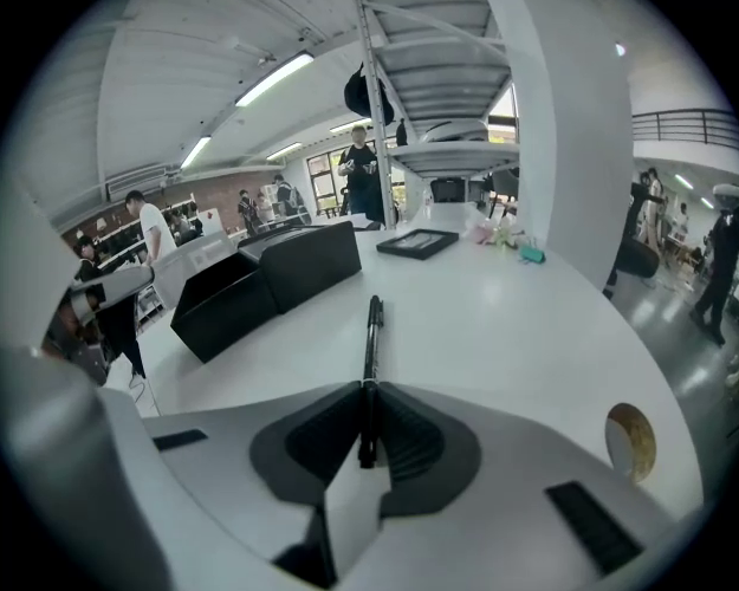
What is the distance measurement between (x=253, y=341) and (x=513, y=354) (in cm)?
26.0

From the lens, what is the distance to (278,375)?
5.56 inches

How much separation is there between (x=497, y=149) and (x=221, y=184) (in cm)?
576.5

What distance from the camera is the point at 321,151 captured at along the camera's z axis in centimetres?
444.3

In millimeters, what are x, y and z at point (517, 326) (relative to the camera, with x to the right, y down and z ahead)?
(141, 30, 139)

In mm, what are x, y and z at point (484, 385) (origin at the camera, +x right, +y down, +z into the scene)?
(80, 64, 104)

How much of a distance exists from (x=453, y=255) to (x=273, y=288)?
0.951 ft

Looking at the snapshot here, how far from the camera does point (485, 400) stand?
95 mm

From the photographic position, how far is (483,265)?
0.252 metres

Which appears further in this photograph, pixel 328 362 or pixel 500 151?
pixel 500 151

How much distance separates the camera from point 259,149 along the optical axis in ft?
11.502

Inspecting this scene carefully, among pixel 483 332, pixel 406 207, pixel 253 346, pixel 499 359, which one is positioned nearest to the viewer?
pixel 499 359

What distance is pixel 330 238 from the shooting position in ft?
0.784

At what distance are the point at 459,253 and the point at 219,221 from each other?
5437 mm

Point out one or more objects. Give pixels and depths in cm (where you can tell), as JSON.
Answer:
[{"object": "teal clip", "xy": [531, 257], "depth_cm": 23.9}, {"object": "black pen", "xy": [373, 337]}]

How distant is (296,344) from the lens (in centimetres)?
17.1

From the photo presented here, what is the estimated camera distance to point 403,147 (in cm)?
51.1

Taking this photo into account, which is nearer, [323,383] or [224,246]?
[323,383]
